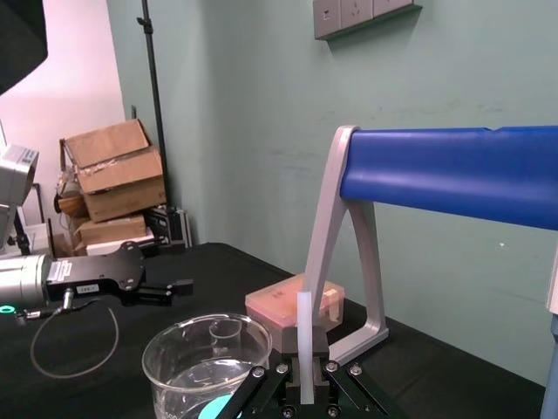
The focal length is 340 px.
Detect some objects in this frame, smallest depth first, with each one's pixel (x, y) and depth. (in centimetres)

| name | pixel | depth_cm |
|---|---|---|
| small glass beaker | [194, 362] | 30.0 |
| pink plastic box | [274, 305] | 44.6 |
| black stand pole | [22, 240] | 96.9 |
| black stand pole | [146, 22] | 98.6 |
| cardboard box | [90, 232] | 161.6 |
| cardboard box | [119, 173] | 165.0 |

